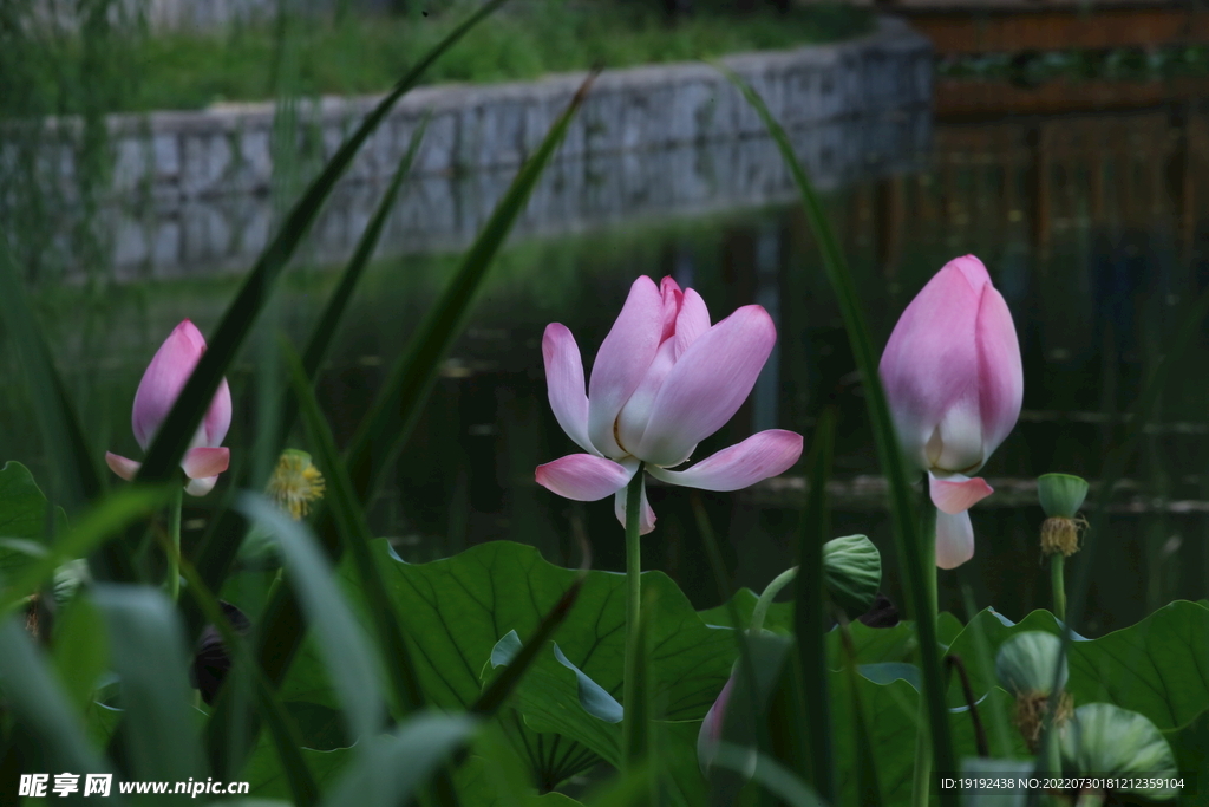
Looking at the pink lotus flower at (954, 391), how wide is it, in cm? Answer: 7.7 cm
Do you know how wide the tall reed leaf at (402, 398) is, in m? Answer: 0.022 m
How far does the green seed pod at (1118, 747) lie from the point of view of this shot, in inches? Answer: 48.2 in
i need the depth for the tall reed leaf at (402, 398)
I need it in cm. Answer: 115.6 cm
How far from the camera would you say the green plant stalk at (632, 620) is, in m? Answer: 1.290 m
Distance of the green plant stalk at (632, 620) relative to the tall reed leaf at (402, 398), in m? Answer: 0.221 m
